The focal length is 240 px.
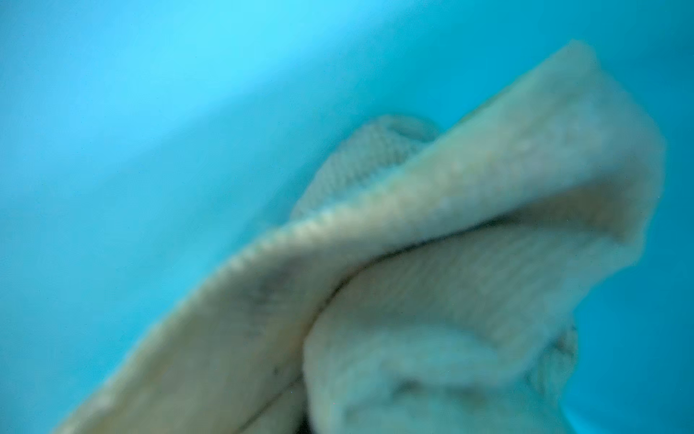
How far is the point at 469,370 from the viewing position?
67mm

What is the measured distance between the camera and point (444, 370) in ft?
0.220

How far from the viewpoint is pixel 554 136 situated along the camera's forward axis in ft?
0.213

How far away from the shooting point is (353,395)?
0.068 meters

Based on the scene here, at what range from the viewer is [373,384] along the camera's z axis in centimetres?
6.8

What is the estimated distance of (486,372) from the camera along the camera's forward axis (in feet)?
0.220
